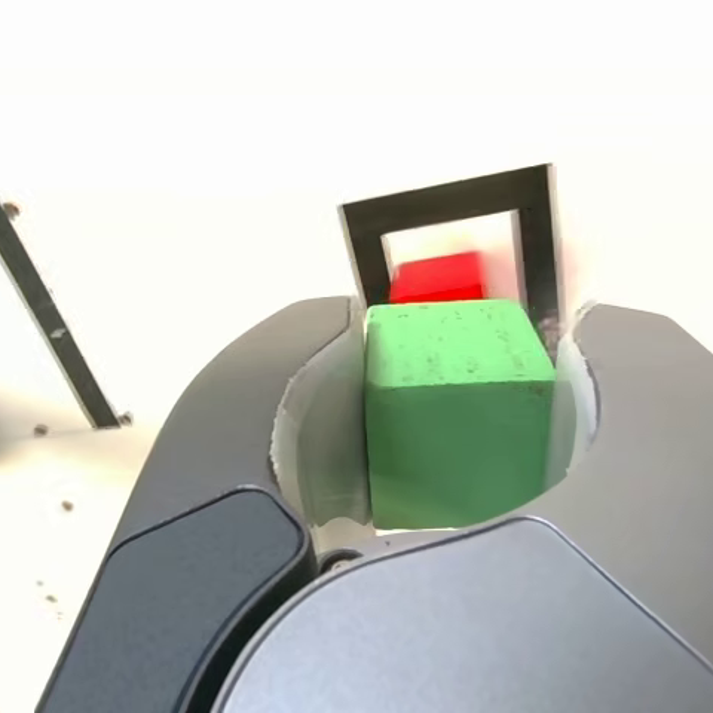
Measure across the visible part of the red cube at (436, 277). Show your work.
Physical size ≈ 4.4 cm
Opposite edges: (392, 280), (486, 274)
Size in the image = √((486 - 392)² + (280 - 274)²) = 94 px
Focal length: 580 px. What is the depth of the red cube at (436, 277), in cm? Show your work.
Depth = focal length × physical size / size in the image = 580 × 4.4 / 94 = 27.1 cm
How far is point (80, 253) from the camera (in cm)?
30.5
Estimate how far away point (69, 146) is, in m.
0.277
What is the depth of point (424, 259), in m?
0.284
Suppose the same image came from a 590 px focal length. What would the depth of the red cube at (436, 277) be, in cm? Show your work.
Depth = focal length × physical size / size in the image = 590 × 4.4 / 94 = 27.6 cm
